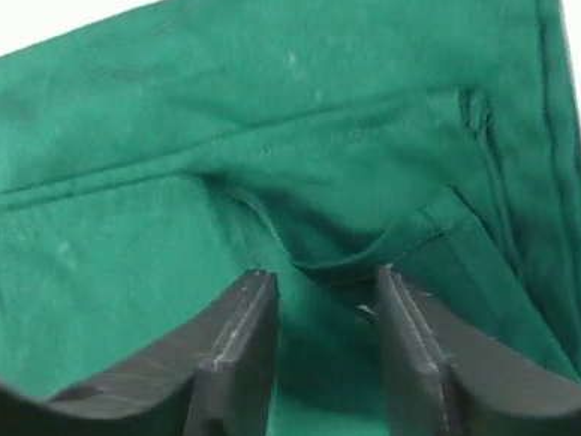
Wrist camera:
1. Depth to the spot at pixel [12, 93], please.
Around 225 millimetres.
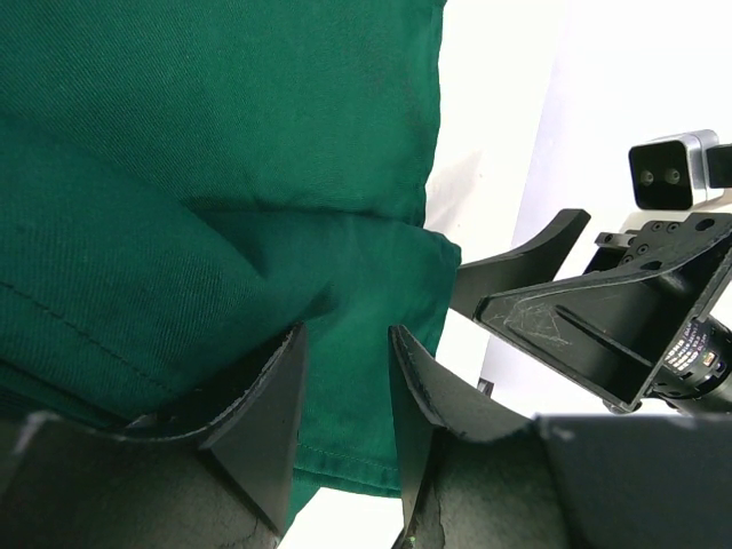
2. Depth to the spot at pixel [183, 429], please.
Around 65 millimetres.
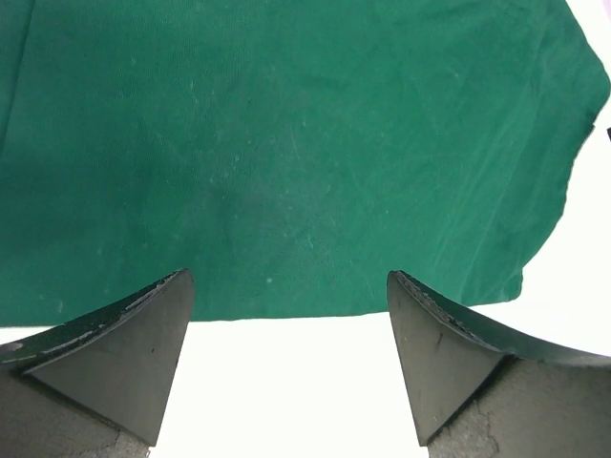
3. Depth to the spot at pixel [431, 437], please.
Around 99 millimetres.
